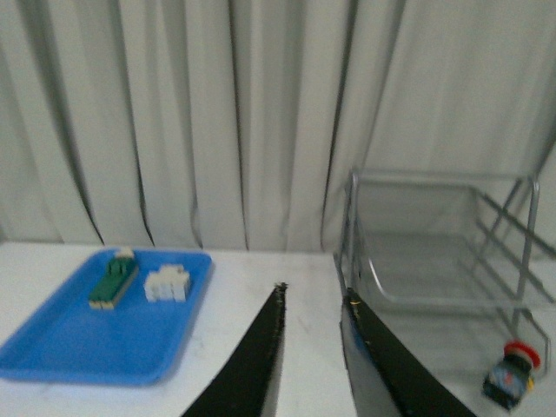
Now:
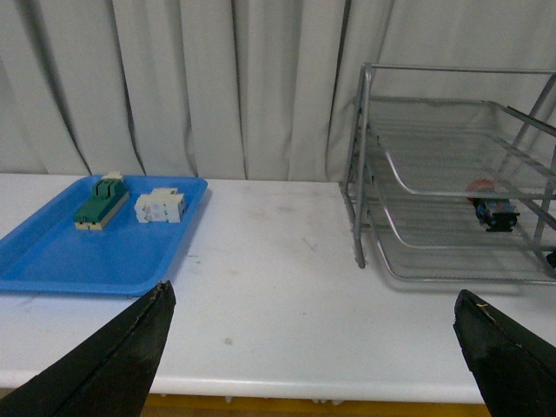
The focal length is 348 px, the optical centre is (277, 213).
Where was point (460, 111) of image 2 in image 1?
[443, 194]
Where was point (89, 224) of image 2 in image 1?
[102, 303]
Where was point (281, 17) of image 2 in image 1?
[278, 118]
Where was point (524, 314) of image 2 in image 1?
hidden
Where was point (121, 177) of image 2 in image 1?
[132, 254]
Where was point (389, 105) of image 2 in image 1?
[378, 189]
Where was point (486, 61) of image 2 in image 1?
[465, 153]
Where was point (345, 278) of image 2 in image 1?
[335, 364]
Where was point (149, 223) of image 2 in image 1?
[157, 302]
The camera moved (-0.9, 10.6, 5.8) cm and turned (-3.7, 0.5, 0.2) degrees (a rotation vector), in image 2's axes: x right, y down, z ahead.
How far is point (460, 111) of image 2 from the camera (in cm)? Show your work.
In image 1: (443, 194)
Lens distortion: small
With the camera's turn undone = (443, 194) rotated by (3.7, -0.5, -0.2) degrees = (440, 171)
Disparity in y = 171 - 111 = 60 px
Pixels from centre = 171 - 213 = -42 px
Depth = (focal length * move down - pixels from centre * move ahead) / disparity = (348 * 10.6 - (-42) * 5.8) / 60 = (3688.8 - (-243.6)) / 60 = 3932.4 / 60 = 65.5 cm
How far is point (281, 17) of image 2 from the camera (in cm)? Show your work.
In image 1: (278, 118)
Lens distortion: small
With the camera's turn undone = (278, 118) rotated by (3.7, -0.5, -0.2) degrees = (275, 93)
Disparity in y = 93 - 17 = 76 px
Pixels from centre = 93 - 213 = -120 px
Depth = (focal length * move down - pixels from centre * move ahead) / disparity = (348 * 10.6 - (-120) * 5.8) / 76 = (3688.8 - (-696)) / 76 = 4384.8 / 76 = 57.7 cm
